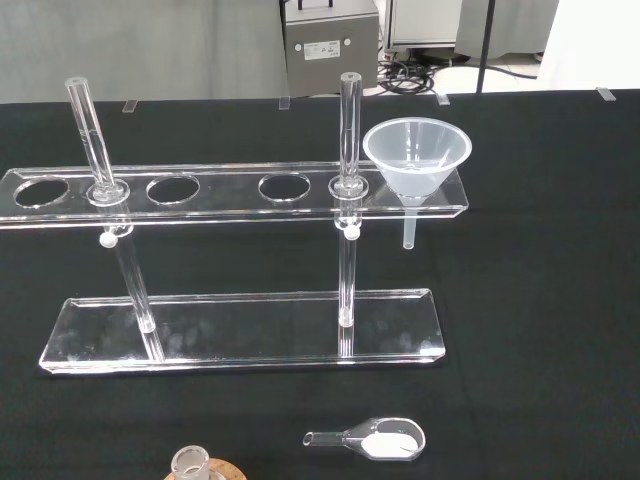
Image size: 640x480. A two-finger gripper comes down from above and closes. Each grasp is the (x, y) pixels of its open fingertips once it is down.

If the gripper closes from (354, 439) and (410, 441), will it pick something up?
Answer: No

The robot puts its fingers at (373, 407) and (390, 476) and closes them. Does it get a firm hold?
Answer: Yes

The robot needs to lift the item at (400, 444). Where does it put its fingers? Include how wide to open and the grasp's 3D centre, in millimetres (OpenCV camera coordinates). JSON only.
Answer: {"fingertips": [[333, 440], [432, 440]], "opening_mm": 87, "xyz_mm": [53, 176, 541]}

